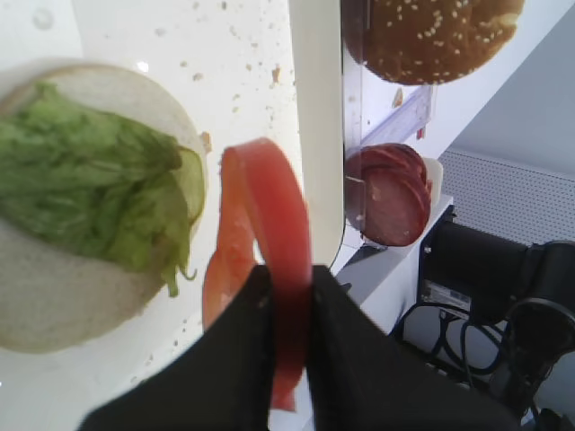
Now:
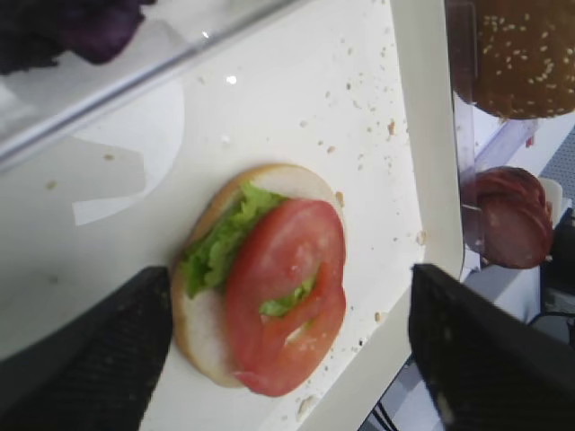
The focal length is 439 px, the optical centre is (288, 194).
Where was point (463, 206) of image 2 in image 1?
[347, 177]
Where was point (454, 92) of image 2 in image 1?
[343, 43]
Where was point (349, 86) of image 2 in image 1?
[225, 6]
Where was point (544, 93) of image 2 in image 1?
[431, 52]
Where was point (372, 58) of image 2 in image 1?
out of view
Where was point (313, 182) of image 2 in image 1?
[165, 102]
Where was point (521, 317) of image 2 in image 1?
[399, 308]
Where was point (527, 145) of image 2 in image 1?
[418, 137]
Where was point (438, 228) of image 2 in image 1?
[321, 199]
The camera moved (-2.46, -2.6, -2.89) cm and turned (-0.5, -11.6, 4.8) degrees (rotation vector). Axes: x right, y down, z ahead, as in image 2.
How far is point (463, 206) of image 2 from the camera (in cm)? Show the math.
Same point in image 1: (347, 177)
Lens distortion: small
Corrected for the turn = (347, 177) rotated by (0.5, 11.6, -4.8) degrees = (439, 163)
Disparity in y = 163 − 206 = -43 px
Pixels from centre = 163 − 194 = -31 px
Depth = (focal length × move down − pixels from centre × move ahead) / disparity = (439 × (-2.6) − (-31) × (-2.89)) / (-43) = (-1141.4 − 89.59) / (-43) = -1230.99 / (-43) = 28.6 cm
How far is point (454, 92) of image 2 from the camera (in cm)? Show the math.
Same point in image 1: (343, 43)
Lens distortion: small
Corrected for the turn = (343, 43) rotated by (0.5, 11.6, -4.8) degrees = (423, 24)
Disparity in y = 24 − 92 = -68 px
Pixels from centre = 24 − 194 = -170 px
Depth = (focal length × move down − pixels from centre × move ahead) / disparity = (439 × (-2.6) − (-170) × (-2.89)) / (-68) = (-1141.4 − 491.3) / (-68) = -1632.7 / (-68) = 24.0 cm
